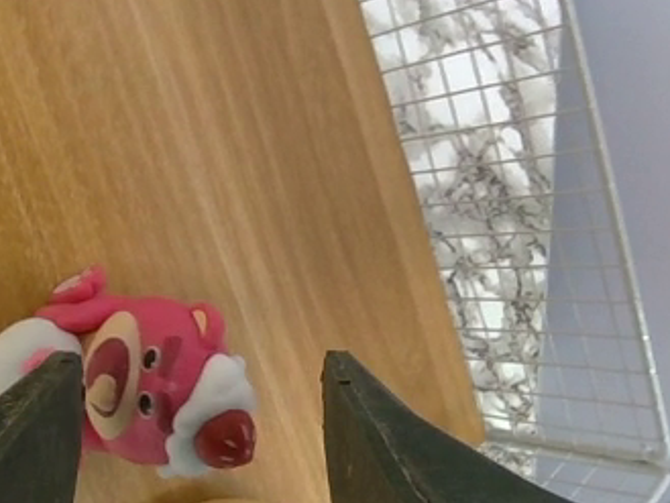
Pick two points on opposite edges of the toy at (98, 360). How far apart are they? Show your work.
Real size ≈ 5.8 cm
Opposite edges: (7, 329), (252, 412)
Size in the image = √((252 - 7)² + (412 - 329)²) = 259 px
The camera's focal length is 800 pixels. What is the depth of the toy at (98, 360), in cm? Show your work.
Distance from the camera = focal length × real size / size in the image = 800 × 5.8 / 259 = 17.9 cm
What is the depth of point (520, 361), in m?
0.363
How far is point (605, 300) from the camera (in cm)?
38.2
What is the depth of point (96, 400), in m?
0.170
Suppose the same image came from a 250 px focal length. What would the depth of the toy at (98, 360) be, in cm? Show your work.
Distance from the camera = focal length × real size / size in the image = 250 × 5.8 / 259 = 5.6 cm
